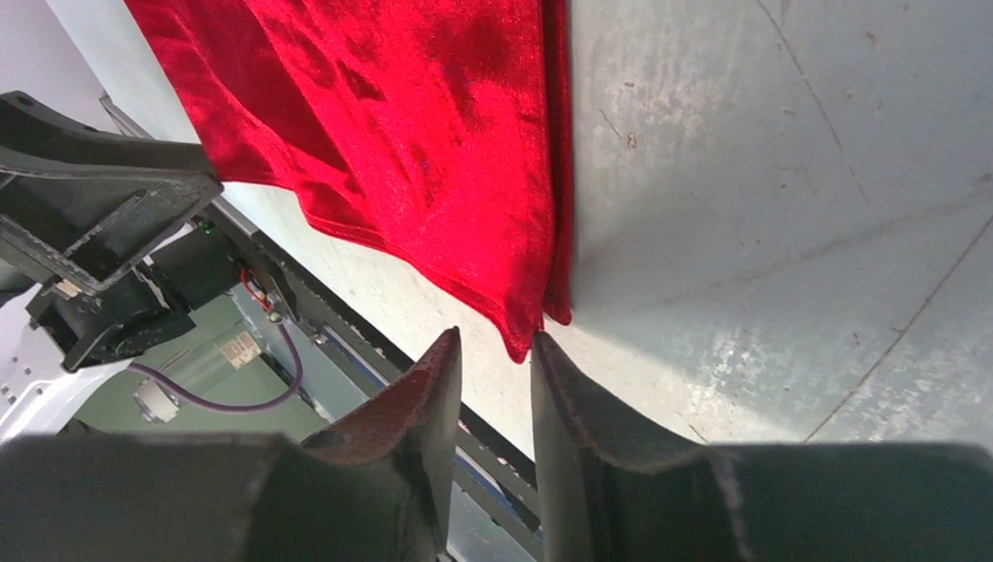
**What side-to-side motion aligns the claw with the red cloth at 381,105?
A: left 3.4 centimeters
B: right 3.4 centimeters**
A

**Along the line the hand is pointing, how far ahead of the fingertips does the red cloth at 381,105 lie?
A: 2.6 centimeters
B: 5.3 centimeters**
B

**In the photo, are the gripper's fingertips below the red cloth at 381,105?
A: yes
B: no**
A

